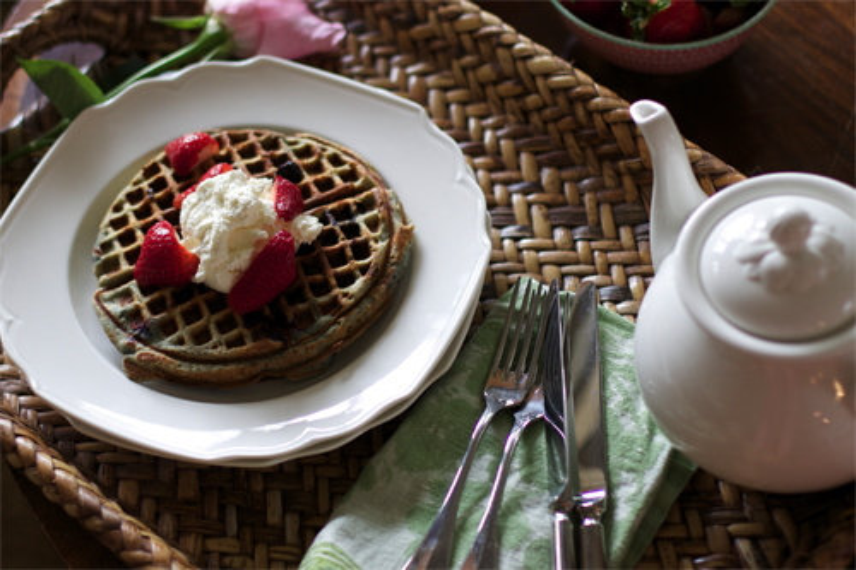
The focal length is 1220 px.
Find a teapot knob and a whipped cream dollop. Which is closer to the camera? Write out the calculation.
Teapot knob: at (791, 252), depth ≈ 50.7 cm
Whipped cream dollop: at (235, 226), depth ≈ 67.5 cm
Compare the depths: 50.7 < 67.5
Closer to the camera: teapot knob
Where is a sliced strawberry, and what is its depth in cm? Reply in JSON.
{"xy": [266, 274], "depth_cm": 67.6}
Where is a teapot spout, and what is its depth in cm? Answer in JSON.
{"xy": [666, 177], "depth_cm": 59.4}
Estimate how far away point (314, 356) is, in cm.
67.6
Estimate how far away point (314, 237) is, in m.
0.702
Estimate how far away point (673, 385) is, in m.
0.554
